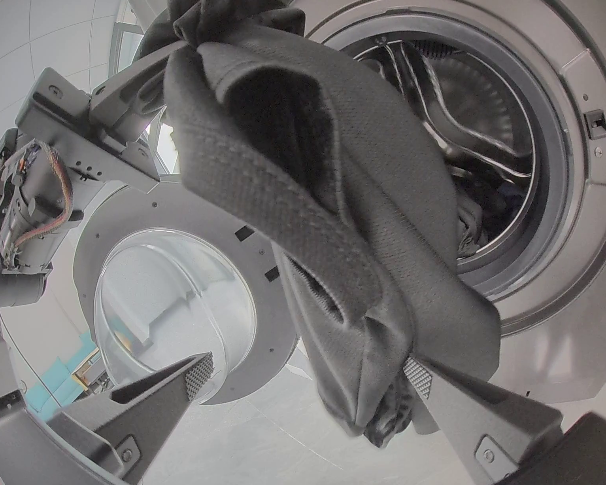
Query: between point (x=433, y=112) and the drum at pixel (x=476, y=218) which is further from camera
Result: Point (x=433, y=112).
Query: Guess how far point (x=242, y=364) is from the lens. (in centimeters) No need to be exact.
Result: 33 centimeters.
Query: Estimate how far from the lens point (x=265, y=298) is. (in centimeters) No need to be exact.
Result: 32 centimeters.
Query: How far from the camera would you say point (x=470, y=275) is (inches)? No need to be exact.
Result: 8 inches.
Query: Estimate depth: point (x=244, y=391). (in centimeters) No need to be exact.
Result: 34 centimeters.
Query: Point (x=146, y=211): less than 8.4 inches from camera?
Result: No.
